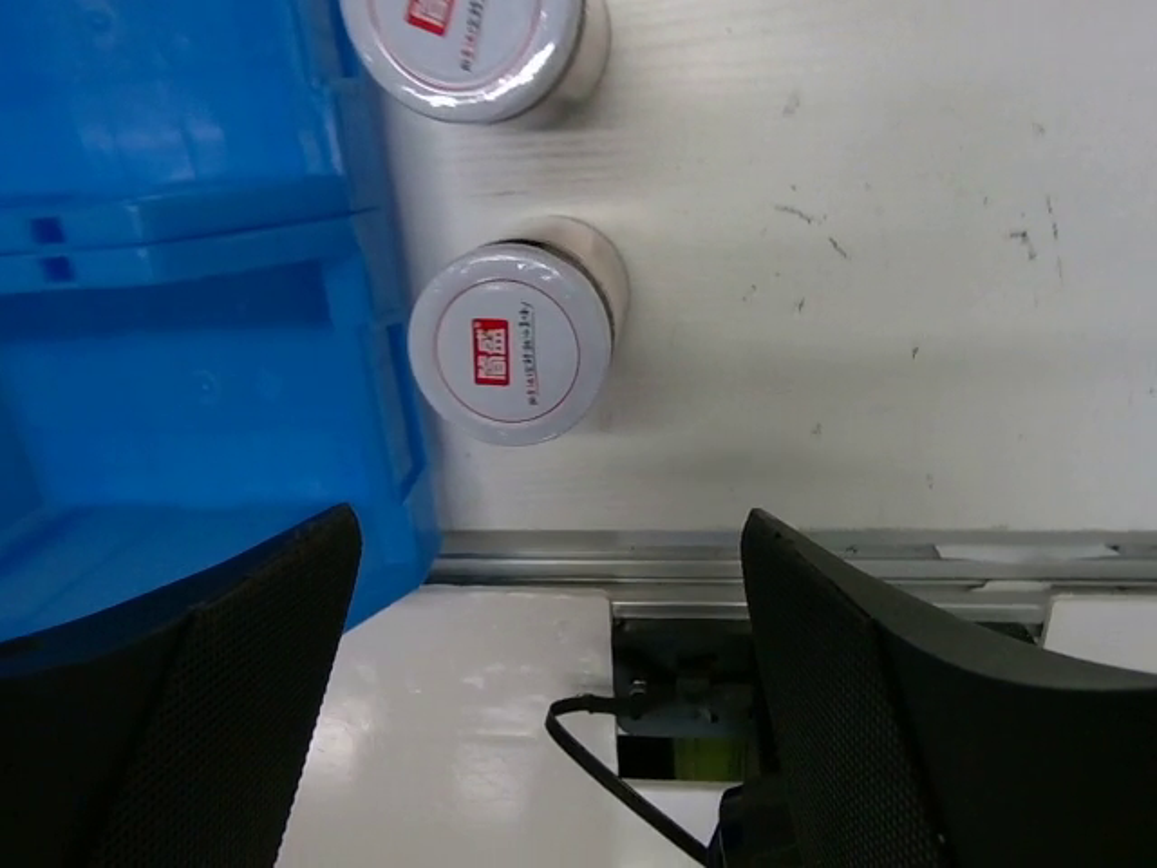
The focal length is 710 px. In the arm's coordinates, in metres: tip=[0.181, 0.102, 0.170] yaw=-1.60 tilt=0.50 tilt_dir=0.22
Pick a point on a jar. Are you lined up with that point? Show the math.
Jar: pixel (516, 326)
Where the gripper would land: (590, 409)
Offset right in the image ≈ -0.022 m
Offset up in the image ≈ 0.024 m
Image right, in the arm's axes = (cos(yaw), sin(yaw)) = (cos(-1.60), sin(-1.60)) = (-0.029, -1.000)
Image up, in the arm's axes = (-sin(yaw), cos(yaw)) = (1.000, -0.029)
Move = offset right × image right + offset up × image up = -0.022 × (-0.029, -1.000) + 0.024 × (1.000, -0.029) = (0.025, 0.021) m
Target = tip + move = (0.181, 0.102) + (0.025, 0.021) = (0.206, 0.123) m
Distance to move = √(0.025² + 0.021²) = 0.033 m
Lined up (within 0.02 m)? 0.033 ≥ 0.02, so no
